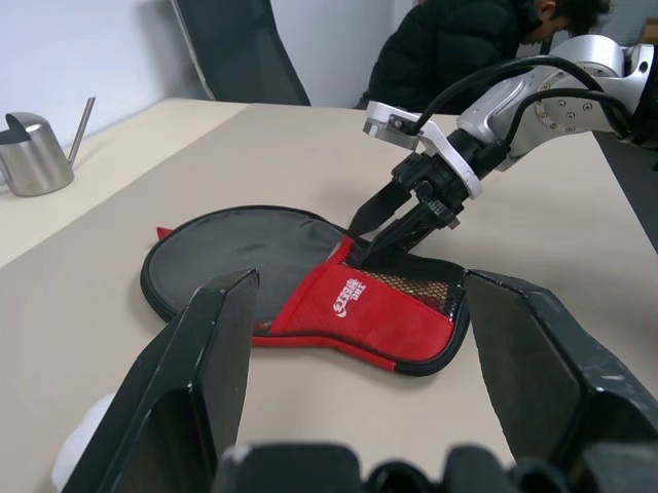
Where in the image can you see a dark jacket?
(463, 42)

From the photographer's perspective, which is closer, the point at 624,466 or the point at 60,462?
the point at 624,466

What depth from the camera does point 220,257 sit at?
0.36 metres

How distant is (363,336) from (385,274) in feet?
0.24

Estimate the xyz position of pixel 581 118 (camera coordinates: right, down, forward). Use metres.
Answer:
(0.181, -0.094, 0.284)

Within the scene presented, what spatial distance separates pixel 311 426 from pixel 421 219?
17.6 cm

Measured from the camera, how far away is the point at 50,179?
0.52 meters

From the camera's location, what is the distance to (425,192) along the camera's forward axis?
0.32 metres

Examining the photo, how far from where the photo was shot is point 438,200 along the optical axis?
1.035ft

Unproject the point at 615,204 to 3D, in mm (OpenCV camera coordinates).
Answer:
(302, -47, 417)

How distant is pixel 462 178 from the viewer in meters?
0.30

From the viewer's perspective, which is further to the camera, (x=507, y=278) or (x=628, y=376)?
(x=507, y=278)

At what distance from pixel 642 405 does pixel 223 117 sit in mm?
770

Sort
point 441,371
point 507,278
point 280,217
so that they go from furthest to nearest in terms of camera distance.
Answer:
point 280,217 > point 441,371 > point 507,278

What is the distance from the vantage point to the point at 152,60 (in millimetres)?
802

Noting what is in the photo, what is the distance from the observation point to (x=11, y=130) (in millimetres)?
498

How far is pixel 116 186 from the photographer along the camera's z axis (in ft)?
1.71

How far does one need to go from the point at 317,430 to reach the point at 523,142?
26.1 cm
